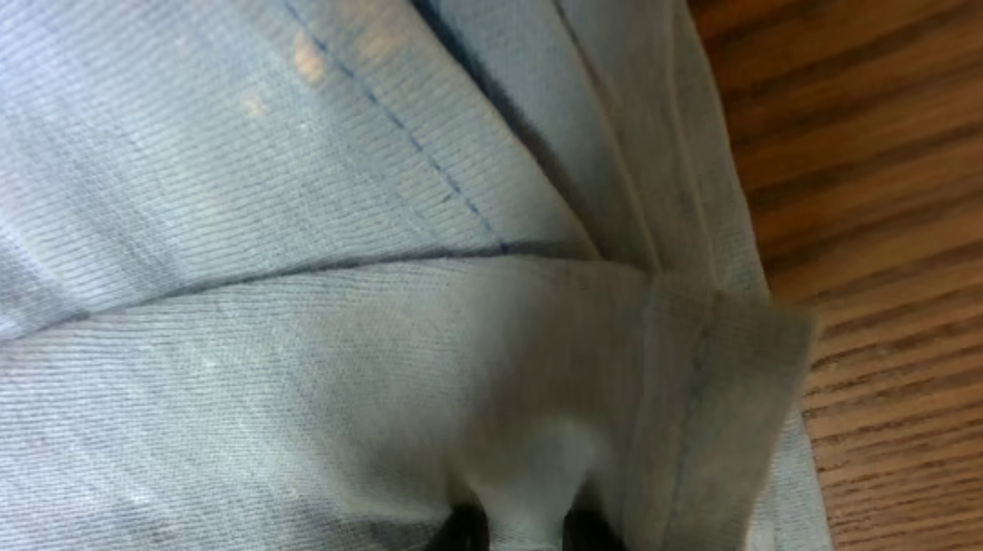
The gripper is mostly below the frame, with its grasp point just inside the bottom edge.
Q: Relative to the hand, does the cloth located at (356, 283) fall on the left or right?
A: Going by the photo, left.
